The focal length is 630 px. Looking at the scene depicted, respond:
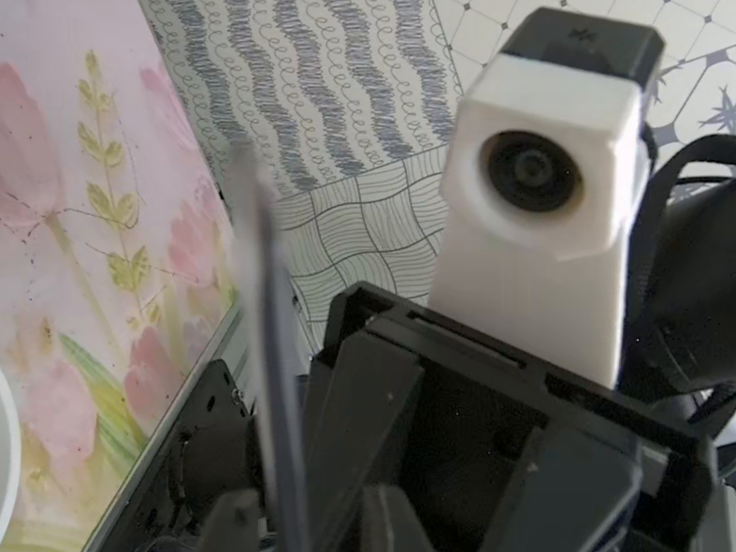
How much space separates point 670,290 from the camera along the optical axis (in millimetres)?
218

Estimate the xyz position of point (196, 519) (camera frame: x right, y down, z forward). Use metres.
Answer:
(-0.117, 0.150, 0.443)

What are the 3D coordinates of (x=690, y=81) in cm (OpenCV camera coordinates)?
(30.7, -17.8, 61.5)

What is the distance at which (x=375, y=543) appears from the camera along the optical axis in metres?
0.090

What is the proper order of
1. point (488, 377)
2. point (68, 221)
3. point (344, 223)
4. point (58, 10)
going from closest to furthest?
point (488, 377), point (68, 221), point (58, 10), point (344, 223)

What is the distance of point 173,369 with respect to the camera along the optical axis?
503mm

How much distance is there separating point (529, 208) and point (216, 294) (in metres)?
0.488

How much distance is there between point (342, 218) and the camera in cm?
73.0

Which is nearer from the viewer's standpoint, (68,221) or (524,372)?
(524,372)

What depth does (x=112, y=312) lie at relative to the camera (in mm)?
442

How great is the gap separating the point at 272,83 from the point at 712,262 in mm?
544

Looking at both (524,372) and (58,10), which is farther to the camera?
(58,10)

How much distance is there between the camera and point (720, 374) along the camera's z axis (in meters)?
0.223

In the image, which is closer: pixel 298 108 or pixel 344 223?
pixel 298 108

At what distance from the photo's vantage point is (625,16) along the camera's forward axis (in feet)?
1.953

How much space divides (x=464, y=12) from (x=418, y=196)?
0.626ft

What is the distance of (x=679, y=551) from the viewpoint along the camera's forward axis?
0.170m

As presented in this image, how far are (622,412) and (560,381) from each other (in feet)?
0.050

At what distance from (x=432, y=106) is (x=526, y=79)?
545 mm

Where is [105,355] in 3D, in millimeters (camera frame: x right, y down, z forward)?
(-180, 49, 426)

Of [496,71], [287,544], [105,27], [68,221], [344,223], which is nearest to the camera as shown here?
[287,544]

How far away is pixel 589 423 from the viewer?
0.155 metres

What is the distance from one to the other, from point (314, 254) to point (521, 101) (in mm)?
636
